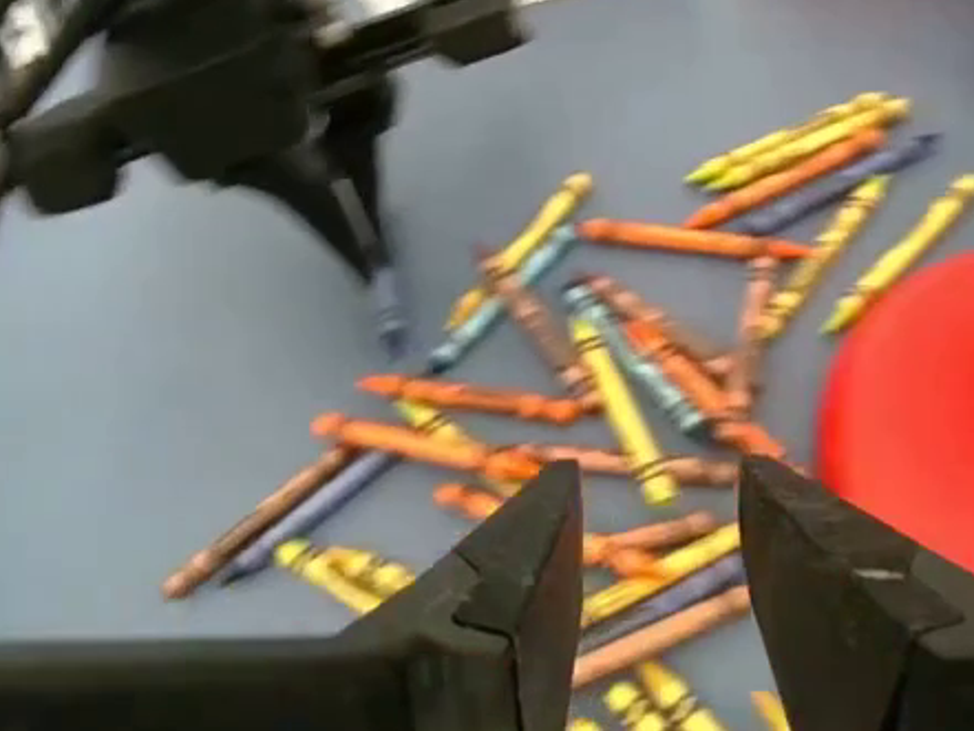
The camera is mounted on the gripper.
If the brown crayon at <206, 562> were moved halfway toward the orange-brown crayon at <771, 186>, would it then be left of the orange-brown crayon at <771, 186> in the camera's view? yes
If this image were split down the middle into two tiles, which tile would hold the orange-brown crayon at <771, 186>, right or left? right
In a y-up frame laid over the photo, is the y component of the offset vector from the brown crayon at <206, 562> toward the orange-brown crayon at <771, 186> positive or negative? positive
